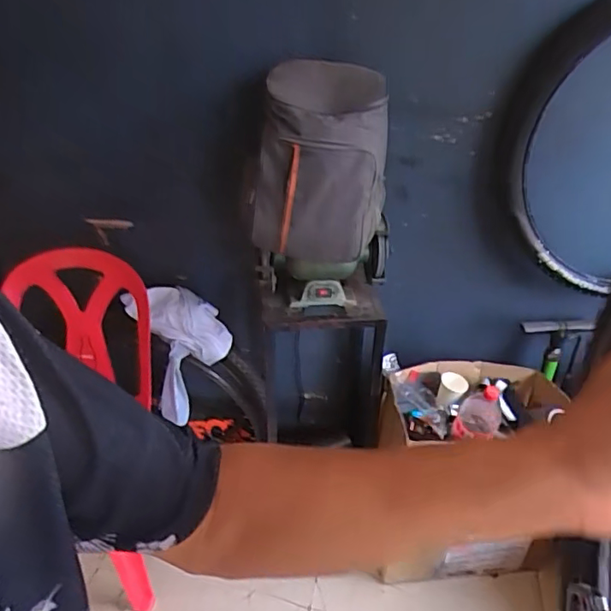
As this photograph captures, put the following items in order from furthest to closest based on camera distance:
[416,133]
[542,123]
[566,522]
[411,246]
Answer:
[411,246], [416,133], [542,123], [566,522]

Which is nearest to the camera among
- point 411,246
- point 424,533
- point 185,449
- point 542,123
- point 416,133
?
point 424,533

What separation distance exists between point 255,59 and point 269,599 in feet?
4.152

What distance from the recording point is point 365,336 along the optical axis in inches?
53.88

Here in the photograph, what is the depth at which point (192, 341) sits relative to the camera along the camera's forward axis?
1.416 meters

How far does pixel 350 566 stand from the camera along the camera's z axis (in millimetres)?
328

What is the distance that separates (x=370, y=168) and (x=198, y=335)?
0.636m

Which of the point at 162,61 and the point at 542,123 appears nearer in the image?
the point at 542,123

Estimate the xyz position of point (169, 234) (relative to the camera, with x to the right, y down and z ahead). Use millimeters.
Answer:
(-382, -201, 1567)

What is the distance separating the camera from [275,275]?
1.237m

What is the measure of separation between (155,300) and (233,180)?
0.374m

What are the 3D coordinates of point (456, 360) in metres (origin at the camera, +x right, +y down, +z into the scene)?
(0.401, 0.146, 1.476)

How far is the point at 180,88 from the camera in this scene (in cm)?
127.8

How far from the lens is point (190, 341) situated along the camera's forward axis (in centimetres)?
141.3

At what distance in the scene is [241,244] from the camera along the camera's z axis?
148.6 cm

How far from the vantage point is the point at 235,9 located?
107.6 centimetres

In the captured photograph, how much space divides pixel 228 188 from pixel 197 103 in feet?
0.714

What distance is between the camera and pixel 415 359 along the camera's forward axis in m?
1.541

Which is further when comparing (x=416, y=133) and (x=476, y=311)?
(x=476, y=311)

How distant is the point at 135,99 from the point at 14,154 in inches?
19.71

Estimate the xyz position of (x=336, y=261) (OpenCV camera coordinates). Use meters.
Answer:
(0.067, -0.095, 1.194)

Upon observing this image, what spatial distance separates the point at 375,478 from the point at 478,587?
1.361 meters

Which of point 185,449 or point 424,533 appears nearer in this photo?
point 424,533
